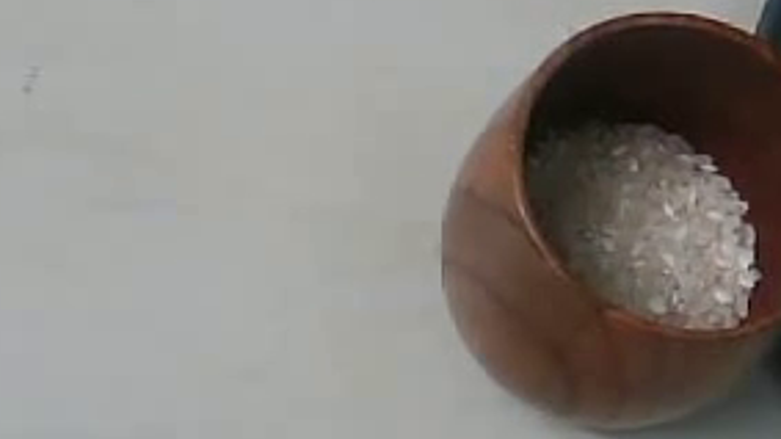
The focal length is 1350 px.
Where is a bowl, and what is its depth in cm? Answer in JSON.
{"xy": [583, 360], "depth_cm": 25.6}
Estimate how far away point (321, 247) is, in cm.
31.9
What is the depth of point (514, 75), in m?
0.34
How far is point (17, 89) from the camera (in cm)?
32.3
